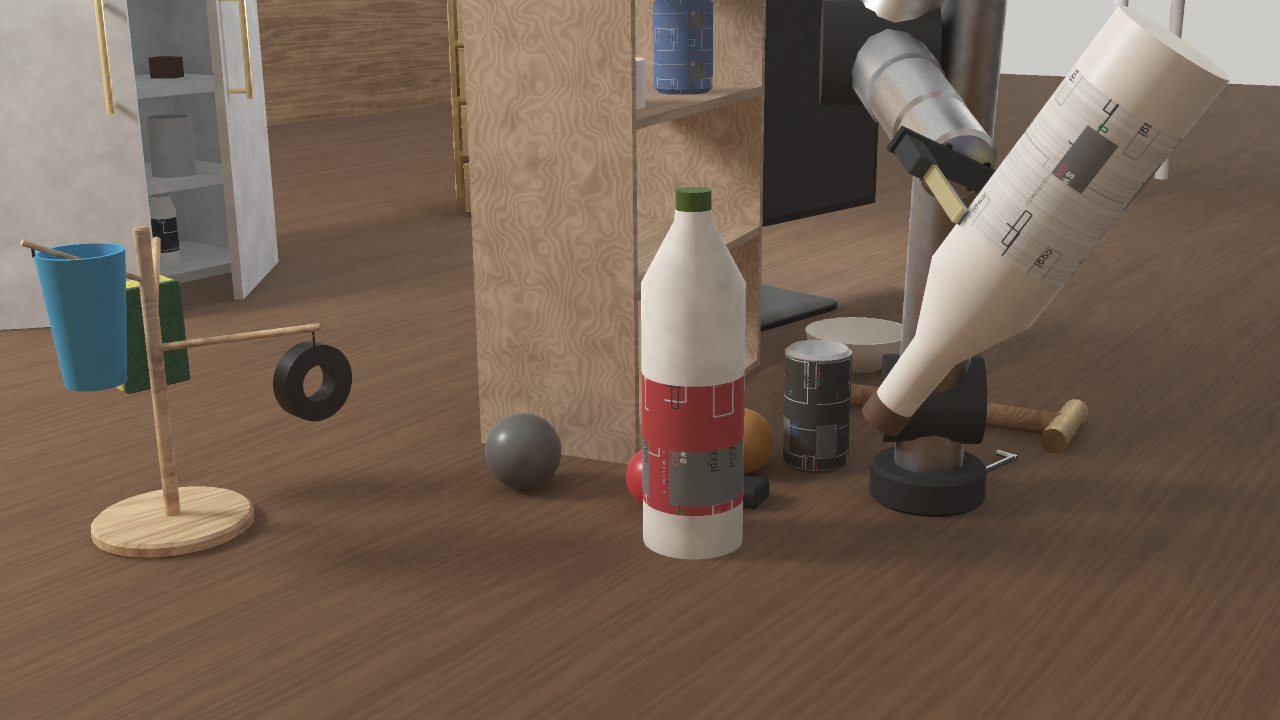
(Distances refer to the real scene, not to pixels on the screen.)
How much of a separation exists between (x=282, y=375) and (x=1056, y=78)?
16.449 feet

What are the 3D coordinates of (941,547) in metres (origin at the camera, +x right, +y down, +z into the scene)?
(0.262, 0.163, 1.203)

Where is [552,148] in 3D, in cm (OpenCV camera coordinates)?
(-8.5, -20.6, 134.7)

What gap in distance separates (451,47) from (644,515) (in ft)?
5.738

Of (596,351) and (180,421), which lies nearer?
(596,351)

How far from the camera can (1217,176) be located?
3154 mm

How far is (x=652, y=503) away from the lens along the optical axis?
1189 millimetres

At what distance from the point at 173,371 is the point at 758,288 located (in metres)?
0.717

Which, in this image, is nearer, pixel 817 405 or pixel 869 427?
pixel 817 405

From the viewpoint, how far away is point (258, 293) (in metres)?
2.139

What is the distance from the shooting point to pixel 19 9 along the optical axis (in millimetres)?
1825

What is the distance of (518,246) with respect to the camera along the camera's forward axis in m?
1.391

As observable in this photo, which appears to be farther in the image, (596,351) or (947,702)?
(596,351)

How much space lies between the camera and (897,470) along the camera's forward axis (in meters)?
1.286

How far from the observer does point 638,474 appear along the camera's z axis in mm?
1270

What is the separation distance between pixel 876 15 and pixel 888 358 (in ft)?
1.123

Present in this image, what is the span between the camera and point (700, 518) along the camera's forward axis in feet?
3.851
